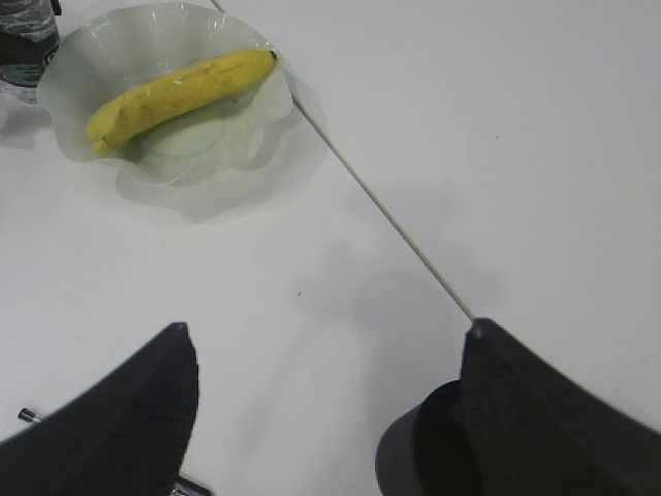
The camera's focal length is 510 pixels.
Weighing the desk at 496,135 against the point at 8,308 for camera distance, the nearer is the point at 8,308.
From the lens, the point at 91,311 is about 41.3 cm away.
The point at 122,397 appears at a camera distance of 8.4 cm.
The range from the camera to the point at 75,148 is 42.6 cm.
The distance from the camera to the point at 132,208 comes out to 46.7 cm.
